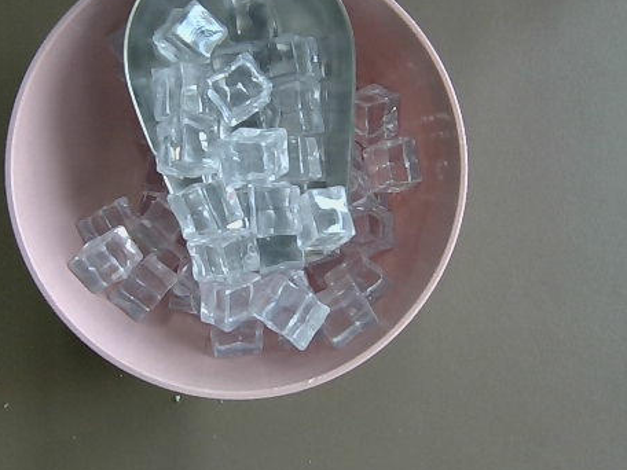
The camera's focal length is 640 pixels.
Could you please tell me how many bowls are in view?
There is one bowl in view.
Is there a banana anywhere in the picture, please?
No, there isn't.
What is the depth value of the spot at (552, 417)? Measure in mm. Digits only.
376
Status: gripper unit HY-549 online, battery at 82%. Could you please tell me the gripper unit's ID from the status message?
HY-549
From the camera, how far is the spot at (260, 40)? Measure in mm. Digits only.
279
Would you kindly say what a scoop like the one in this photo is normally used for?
Scooping up and transferring ice.
Range to the pink ice bowl at (80, 157)? Measure in mm. Digits only.
314
